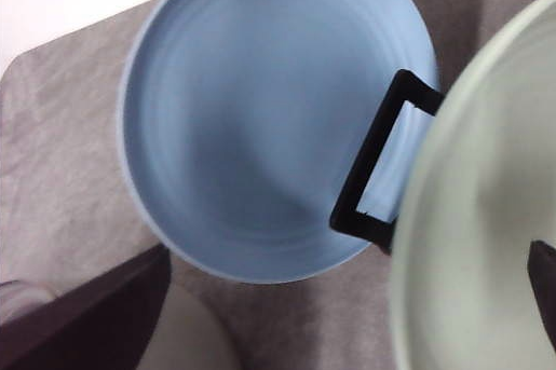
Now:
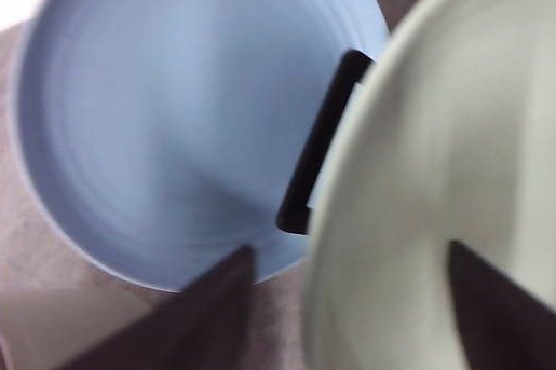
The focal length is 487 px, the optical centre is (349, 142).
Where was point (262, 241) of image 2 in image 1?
[311, 240]
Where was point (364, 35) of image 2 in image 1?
[412, 57]
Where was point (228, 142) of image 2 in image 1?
[287, 149]
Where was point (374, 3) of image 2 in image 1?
[423, 29]
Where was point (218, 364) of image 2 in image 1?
on the gripper
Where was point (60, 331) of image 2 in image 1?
hidden
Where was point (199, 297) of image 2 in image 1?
on the gripper
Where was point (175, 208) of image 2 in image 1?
[239, 205]
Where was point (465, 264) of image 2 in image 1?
on the gripper
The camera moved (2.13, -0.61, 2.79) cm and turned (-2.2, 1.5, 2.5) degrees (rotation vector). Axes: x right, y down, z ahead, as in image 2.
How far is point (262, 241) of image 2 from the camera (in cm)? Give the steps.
Match in image 1: (311, 240)
Lens distortion: small
Corrected for the turn = (311, 240) rotated by (2.2, -1.5, -2.5) degrees = (302, 223)
Parallax in x = 302 - 262 = 40 px
Pixels from centre = 302 - 349 = -47 px
Depth = (focal length × move right - pixels from centre × move ahead) / parallax = (487 × 2.13 - (-47) × 2.79) / 40 = (1037.31 - (-131.13)) / 40 = 1168.44 / 40 = 29.2 cm
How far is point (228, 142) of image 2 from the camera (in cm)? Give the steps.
Match in image 1: (287, 149)
Lens distortion: small
Corrected for the turn = (287, 149) rotated by (2.2, -1.5, -2.5) degrees = (274, 133)
Parallax in x = 274 - 228 = 46 px
Pixels from centre = 274 - 349 = -75 px
Depth = (focal length × move right - pixels from centre × move ahead) / parallax = (487 × 2.13 - (-75) × 2.79) / 46 = (1037.31 - (-209.25)) / 46 = 1246.56 / 46 = 27.1 cm
